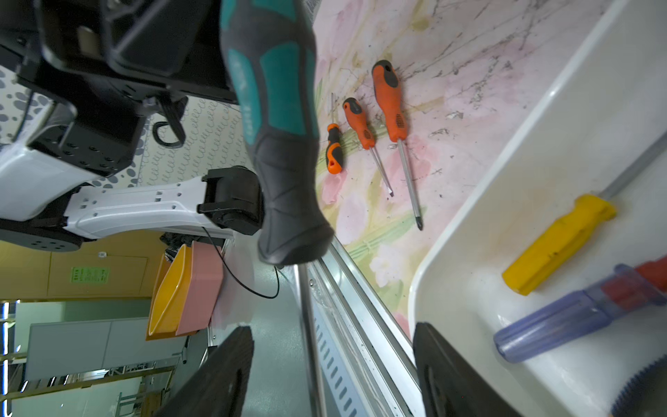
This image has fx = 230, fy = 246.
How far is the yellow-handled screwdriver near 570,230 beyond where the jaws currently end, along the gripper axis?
5.6 centimetres.
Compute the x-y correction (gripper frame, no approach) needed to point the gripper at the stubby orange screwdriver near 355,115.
Right 3.2 centimetres and up 4.6 centimetres.
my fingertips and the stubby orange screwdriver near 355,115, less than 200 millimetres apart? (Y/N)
N.
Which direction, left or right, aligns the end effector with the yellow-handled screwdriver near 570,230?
Right.
